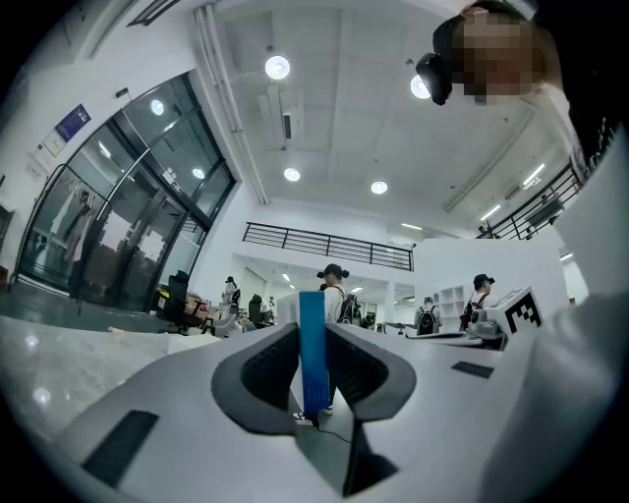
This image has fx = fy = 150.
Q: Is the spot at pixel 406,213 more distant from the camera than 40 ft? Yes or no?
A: No
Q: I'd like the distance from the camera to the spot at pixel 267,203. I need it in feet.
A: 18 ft
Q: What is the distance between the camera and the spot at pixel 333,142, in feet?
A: 12 ft
